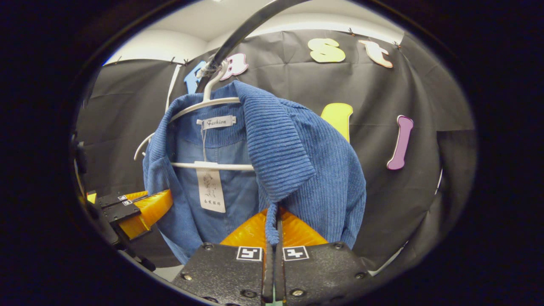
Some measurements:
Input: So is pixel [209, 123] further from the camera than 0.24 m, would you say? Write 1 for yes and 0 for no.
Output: 0
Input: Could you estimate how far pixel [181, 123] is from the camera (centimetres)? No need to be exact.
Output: Approximately 17 cm
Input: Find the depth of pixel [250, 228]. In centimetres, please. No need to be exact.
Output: Approximately 10 cm
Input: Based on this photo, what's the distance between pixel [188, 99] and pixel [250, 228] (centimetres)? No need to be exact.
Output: Approximately 21 cm
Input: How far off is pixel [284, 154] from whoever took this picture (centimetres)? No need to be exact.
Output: Approximately 11 cm
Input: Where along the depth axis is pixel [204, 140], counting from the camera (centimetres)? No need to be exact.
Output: Approximately 17 cm
